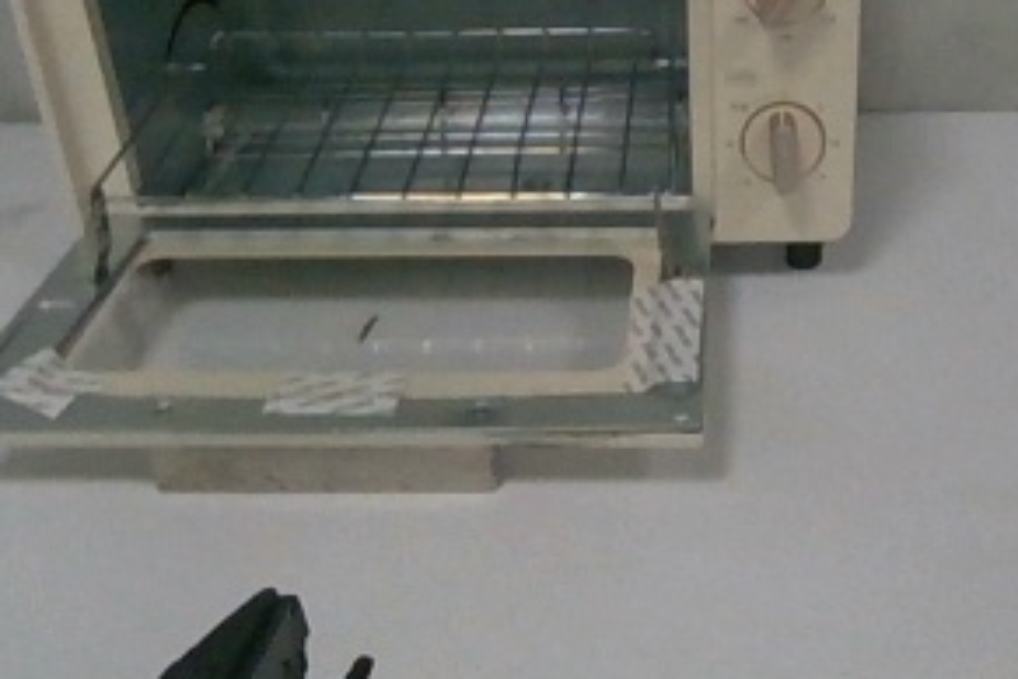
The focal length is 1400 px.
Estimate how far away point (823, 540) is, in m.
0.503
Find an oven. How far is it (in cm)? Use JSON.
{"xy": [425, 68], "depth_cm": 73.5}
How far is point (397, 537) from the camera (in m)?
0.504
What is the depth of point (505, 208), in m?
0.620
